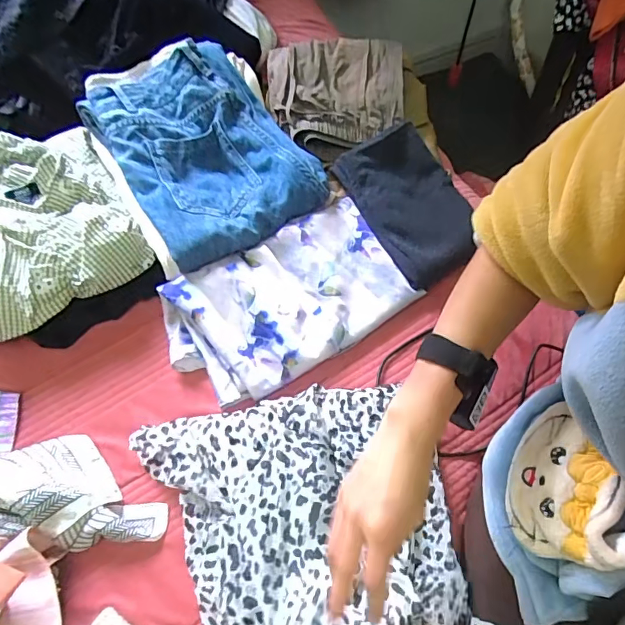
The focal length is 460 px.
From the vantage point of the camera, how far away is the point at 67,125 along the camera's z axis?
79.9 centimetres

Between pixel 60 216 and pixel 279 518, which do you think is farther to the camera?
pixel 60 216

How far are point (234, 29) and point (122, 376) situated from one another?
2.005 ft

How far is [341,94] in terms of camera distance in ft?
2.601

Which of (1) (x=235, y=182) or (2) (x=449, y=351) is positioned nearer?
(2) (x=449, y=351)

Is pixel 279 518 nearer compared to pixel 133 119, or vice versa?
pixel 279 518

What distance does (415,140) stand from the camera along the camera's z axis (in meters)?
0.713

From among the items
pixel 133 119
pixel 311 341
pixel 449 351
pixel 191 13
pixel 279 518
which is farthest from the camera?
pixel 191 13

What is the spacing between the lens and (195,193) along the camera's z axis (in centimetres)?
70.5

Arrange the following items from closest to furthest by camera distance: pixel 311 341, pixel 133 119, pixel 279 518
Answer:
pixel 279 518
pixel 311 341
pixel 133 119

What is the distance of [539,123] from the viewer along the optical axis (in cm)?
123.9

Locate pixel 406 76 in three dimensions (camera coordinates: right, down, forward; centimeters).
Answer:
(16.8, -39.5, 82.5)

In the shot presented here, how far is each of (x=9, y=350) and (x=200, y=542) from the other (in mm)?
386

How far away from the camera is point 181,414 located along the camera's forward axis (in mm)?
623

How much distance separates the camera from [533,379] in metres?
0.598

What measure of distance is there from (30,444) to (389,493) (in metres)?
0.501

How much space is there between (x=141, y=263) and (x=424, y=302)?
1.294 ft

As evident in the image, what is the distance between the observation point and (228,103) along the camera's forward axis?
748mm

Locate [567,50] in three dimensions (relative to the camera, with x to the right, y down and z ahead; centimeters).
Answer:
(57.2, -57.3, 103.3)

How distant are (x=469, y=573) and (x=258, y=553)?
0.763 feet

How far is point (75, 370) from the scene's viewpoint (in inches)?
26.14

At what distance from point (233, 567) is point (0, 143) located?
0.649 metres

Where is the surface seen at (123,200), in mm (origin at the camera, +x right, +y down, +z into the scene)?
(-259, -150, 716)
